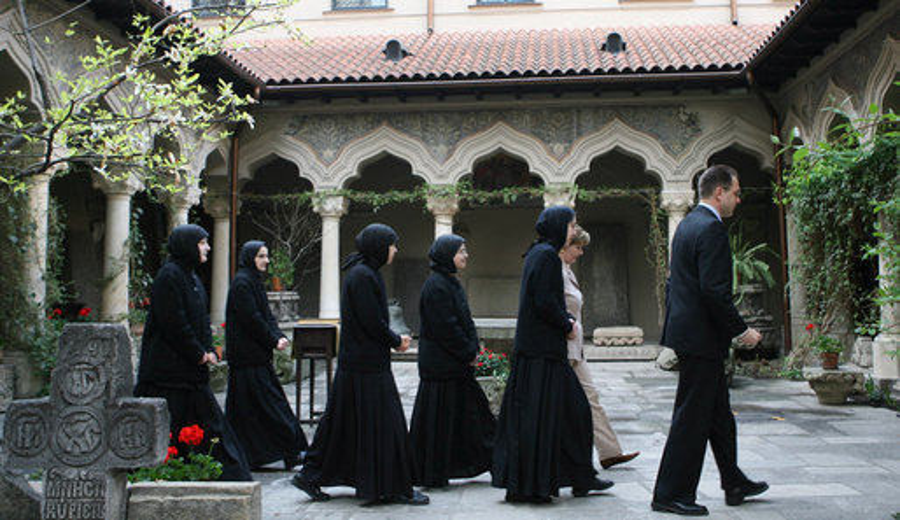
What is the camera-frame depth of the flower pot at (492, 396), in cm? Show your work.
Edge pixels: (494, 376), (494, 416)
Real span across the view ≈ 33.4 cm
Apparent span = 416 − 376 = 40 px
Focal length ≈ 740 px
Depth = focal length × real span / apparent span = 740 × 33.4 / 40 = 617.9 cm
